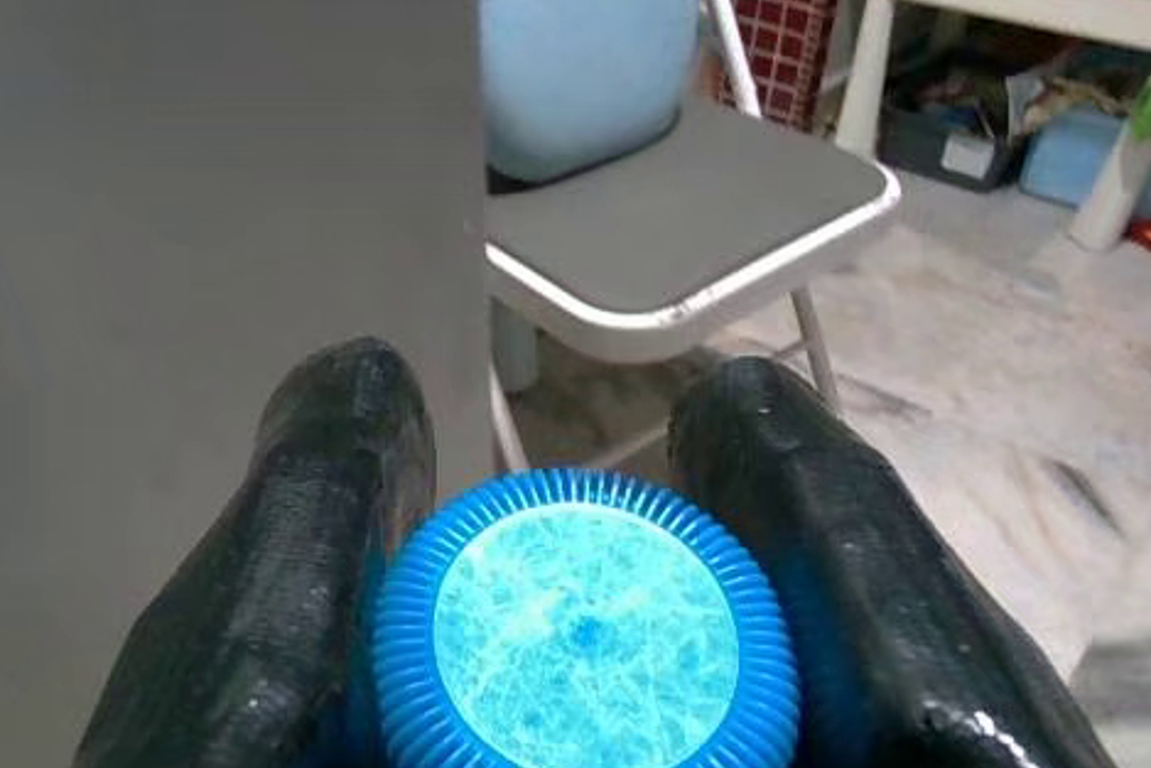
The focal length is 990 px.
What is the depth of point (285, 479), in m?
0.071
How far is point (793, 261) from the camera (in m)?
0.845
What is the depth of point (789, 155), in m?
0.961
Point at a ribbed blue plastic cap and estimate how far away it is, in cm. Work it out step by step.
Position in the image: (587, 675)
Endpoints: (381, 705), (796, 705)
Size in the image = 796 - 381 = 415 px
Physical size ≈ 2.8 cm
Distance = focal length * physical size / size in the image = 990 * 2.8 / 415 = 6.7 cm
